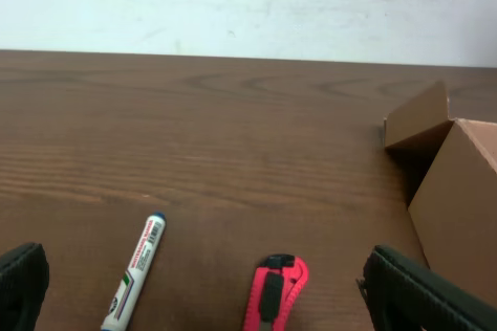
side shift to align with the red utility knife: right 2.2in
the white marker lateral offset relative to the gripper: left 1.7in
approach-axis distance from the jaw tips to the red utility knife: 4.2in
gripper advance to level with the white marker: 4.5in
